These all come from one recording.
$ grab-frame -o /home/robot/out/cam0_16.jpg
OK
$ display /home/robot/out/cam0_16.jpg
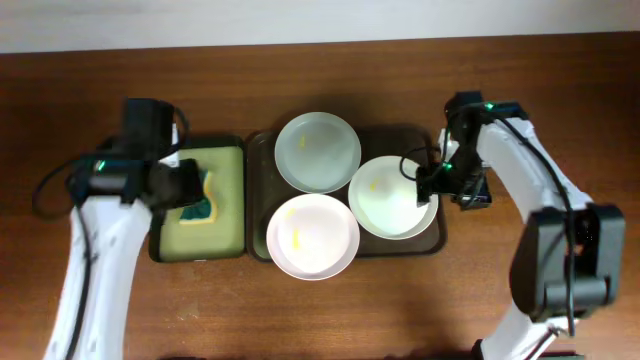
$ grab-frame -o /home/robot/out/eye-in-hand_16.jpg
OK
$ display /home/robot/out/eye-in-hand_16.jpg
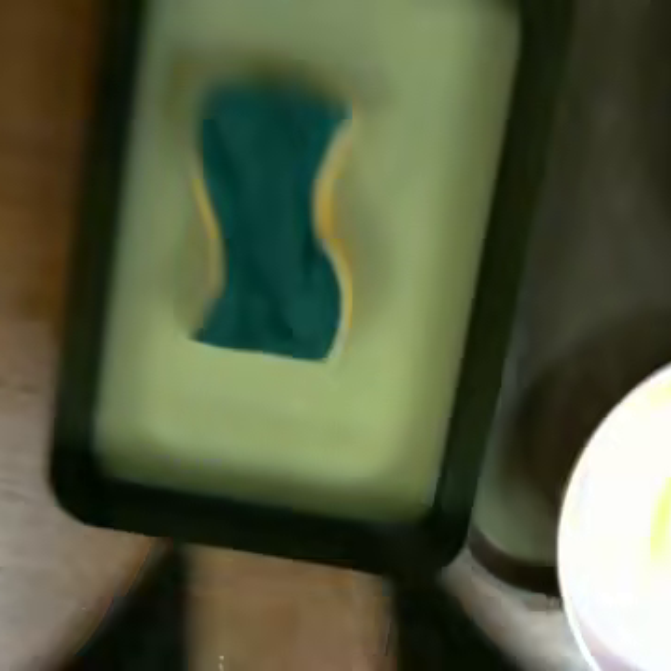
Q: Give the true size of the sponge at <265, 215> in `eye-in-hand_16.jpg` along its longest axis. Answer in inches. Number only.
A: 4.4
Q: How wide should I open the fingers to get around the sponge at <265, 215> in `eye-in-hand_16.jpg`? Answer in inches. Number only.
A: 2.3
